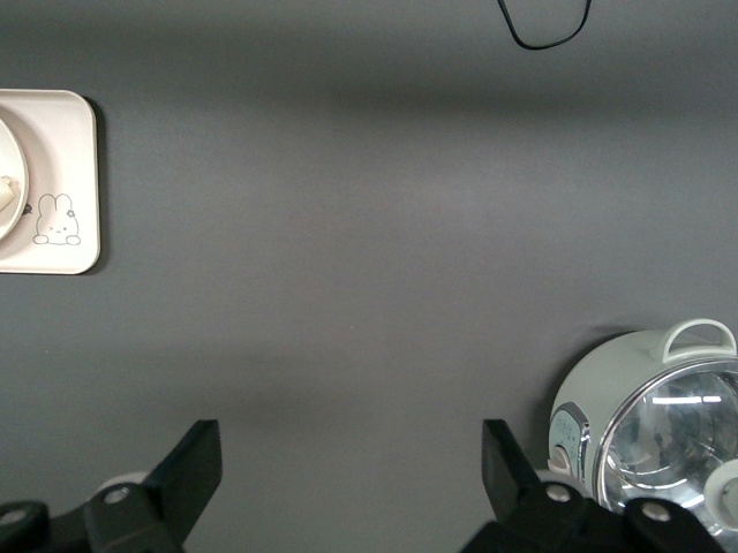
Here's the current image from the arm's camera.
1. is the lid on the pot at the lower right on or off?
it's on
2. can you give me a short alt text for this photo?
a grey tabletop with a pale tray with a bunny drawing at the left, an electric pot at the lower right and black gripper parts along the bottom.
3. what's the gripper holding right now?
nothing, it looks empty
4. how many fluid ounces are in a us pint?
16 fluid ounces
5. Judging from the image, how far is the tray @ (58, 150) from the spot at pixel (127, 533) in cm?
60.4
